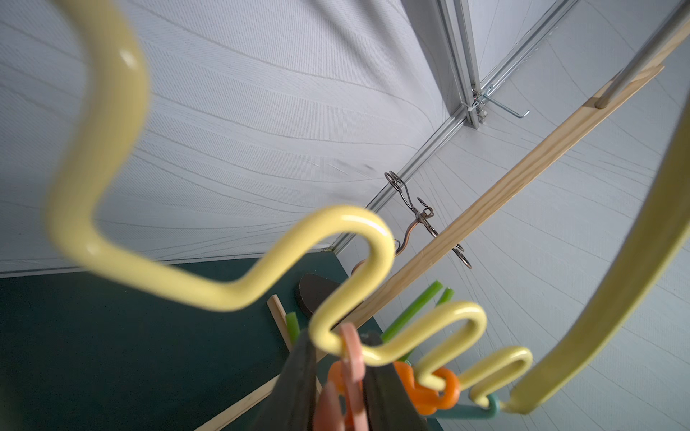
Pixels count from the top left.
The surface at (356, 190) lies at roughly 65.4 centimeters from the camera.
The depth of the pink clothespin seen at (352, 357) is 7.4 centimeters.
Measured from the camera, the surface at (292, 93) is 34.4 centimeters away.
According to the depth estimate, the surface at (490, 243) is 61.9 centimeters from the camera.
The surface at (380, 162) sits 61.9 centimeters from the camera.
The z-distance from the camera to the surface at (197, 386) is 33.0 centimeters.
